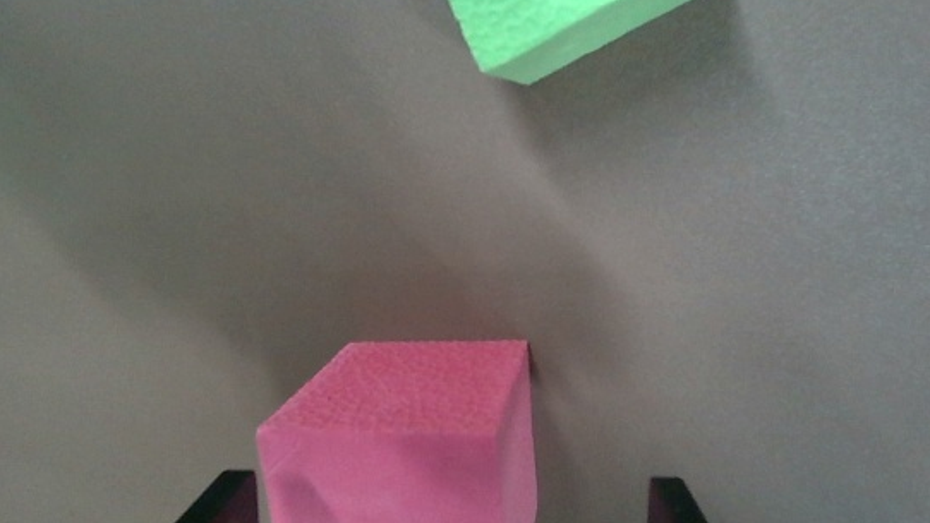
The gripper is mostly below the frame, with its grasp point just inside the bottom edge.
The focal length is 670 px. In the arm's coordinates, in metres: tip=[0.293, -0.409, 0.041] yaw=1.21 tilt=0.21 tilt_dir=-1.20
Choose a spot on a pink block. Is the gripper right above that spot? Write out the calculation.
Pink block: pixel (400, 474)
Spot straight below the gripper: (454, 510)
Error right in the image ≈ -0.009 m
Error up in the image ≈ 0.016 m
Image right, in the arm's axes = (cos(yaw), sin(yaw)) = (cos(1.21), sin(1.21)) = (0.353, 0.936)
Image up, in the arm's axes = (-sin(yaw), cos(yaw)) = (-0.936, 0.353)
Move = error right × image right + error up × image up = -0.009 × (0.353, 0.936) + 0.016 × (-0.936, 0.353) = (-0.018, -0.003) m
New position = tip + move = (0.293, -0.409) + (-0.018, -0.003) = (0.275, -0.412) m
Length of the move = √((-0.018)² + (-0.003)²) = 0.018 m
Lined up (within 0.02 m)? 0.018 < 0.02, so yes
